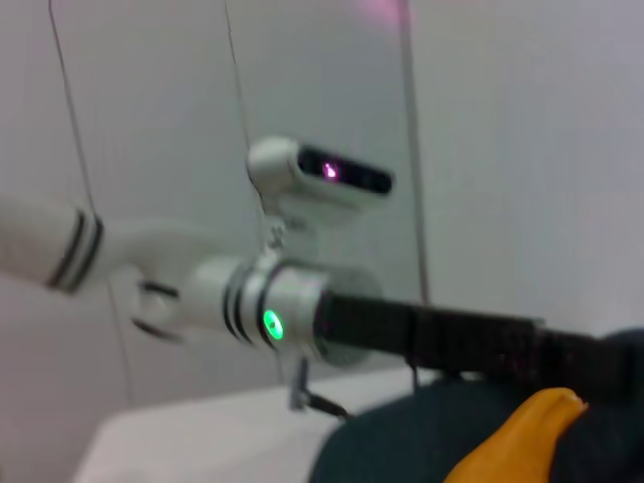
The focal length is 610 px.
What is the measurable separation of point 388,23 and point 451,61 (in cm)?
24.2

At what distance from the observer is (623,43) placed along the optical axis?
23.90 inches

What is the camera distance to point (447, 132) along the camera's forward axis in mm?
1084

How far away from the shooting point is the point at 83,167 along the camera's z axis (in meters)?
1.22

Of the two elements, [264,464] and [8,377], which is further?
[8,377]

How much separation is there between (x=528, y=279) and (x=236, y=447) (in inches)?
18.95

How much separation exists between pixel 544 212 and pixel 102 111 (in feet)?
2.76

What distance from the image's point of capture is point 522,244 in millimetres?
880

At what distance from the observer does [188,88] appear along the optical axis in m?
1.19

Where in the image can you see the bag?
[403,447]

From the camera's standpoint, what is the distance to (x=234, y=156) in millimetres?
1248

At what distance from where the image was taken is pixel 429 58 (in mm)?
1102

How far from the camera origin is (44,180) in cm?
121.1

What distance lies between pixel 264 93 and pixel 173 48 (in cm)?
18.7

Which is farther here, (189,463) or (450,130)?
(450,130)

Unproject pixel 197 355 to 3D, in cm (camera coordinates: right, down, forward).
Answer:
(-29.7, 25.4, 138.6)

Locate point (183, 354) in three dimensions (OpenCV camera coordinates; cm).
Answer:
(-32.8, 25.1, 138.1)

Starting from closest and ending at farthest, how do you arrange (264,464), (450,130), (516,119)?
(264,464) → (516,119) → (450,130)
